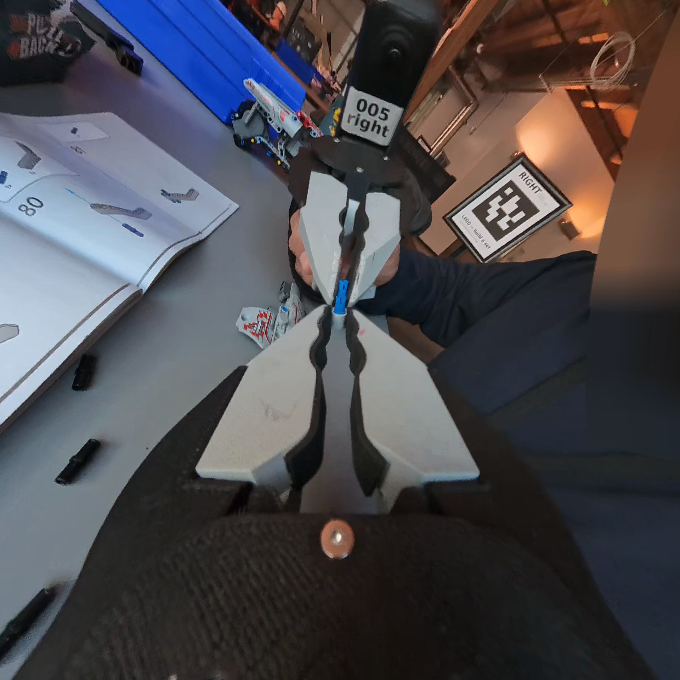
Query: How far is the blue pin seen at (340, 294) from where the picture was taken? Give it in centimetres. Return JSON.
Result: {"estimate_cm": 14.2}
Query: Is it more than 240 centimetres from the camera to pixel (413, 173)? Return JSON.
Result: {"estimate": false}
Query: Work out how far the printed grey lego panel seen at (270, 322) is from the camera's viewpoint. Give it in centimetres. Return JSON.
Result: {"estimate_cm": 20.7}
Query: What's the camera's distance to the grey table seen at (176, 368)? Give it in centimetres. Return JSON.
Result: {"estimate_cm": 15.7}
